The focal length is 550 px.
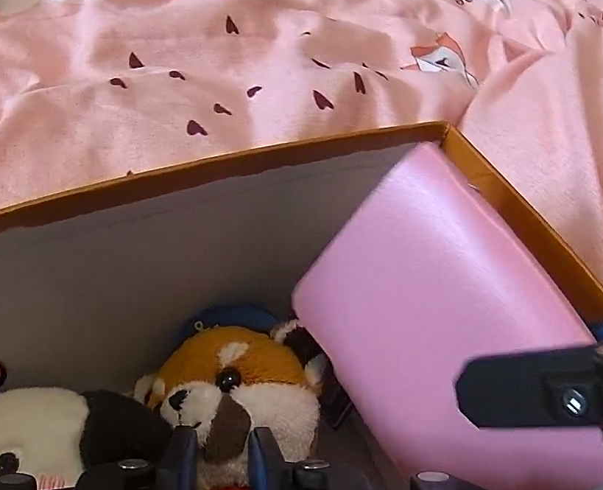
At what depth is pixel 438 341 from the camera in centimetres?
14.7

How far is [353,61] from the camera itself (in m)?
0.38

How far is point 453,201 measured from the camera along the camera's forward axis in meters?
0.15

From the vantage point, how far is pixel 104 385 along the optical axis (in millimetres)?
202

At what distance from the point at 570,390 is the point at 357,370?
7.4 cm

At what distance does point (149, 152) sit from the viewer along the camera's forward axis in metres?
0.24

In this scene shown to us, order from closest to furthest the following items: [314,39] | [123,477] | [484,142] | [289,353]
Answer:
1. [123,477]
2. [289,353]
3. [484,142]
4. [314,39]

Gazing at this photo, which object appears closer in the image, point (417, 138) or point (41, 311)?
point (41, 311)

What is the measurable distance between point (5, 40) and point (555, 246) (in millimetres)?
353

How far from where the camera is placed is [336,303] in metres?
0.17

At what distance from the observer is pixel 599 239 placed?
24.2 cm

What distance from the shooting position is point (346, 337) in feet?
0.56

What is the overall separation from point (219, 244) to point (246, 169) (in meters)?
0.03

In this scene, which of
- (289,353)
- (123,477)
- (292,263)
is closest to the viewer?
(123,477)

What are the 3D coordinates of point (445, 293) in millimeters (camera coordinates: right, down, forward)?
(39, 12, 145)

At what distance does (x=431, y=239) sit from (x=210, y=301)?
0.286 ft

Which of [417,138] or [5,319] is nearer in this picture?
[5,319]

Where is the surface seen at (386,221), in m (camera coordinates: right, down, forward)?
(0.025, -0.007, 0.157)

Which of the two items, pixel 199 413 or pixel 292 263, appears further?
pixel 292 263

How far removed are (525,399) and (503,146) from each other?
222 mm

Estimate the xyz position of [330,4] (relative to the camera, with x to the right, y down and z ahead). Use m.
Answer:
(0.031, -0.218, 0.466)

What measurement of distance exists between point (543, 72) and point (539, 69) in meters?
0.01

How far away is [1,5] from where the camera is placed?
35.1 centimetres
